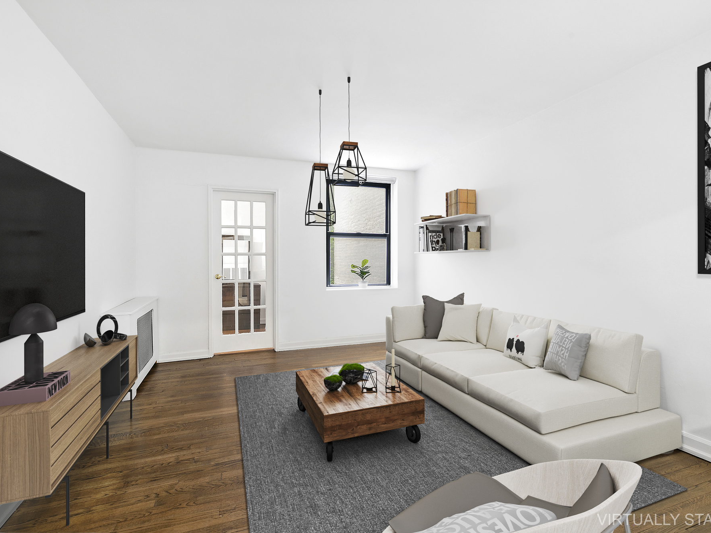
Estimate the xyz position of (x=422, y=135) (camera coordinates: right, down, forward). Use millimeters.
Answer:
(746, -1466, 4321)

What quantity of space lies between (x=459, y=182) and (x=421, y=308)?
1770mm

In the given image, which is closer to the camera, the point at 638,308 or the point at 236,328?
the point at 638,308

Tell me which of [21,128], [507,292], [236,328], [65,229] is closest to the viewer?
[21,128]

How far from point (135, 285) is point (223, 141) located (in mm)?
1991

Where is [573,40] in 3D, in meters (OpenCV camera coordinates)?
(1.39, -1.44, 2.46)

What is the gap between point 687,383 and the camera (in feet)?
8.13

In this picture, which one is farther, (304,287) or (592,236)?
(304,287)

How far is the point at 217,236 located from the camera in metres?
5.04

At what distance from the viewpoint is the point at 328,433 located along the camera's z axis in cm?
231

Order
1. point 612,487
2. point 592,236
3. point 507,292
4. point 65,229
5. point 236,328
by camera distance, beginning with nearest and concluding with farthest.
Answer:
point 612,487 → point 65,229 → point 592,236 → point 507,292 → point 236,328

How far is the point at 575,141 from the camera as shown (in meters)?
3.27

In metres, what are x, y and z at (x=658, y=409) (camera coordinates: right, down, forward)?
(2.00, 0.94, 2.55)

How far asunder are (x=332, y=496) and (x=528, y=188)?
3.19 metres

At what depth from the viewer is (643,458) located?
7.71 feet

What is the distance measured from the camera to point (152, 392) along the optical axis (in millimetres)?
3661

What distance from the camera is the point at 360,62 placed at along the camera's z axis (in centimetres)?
271

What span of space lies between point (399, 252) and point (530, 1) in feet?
13.2

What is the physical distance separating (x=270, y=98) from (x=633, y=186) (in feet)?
9.58

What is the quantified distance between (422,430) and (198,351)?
10.8ft

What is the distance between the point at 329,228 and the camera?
224 inches

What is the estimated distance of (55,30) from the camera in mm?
2323

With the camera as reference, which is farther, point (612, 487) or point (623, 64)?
point (623, 64)
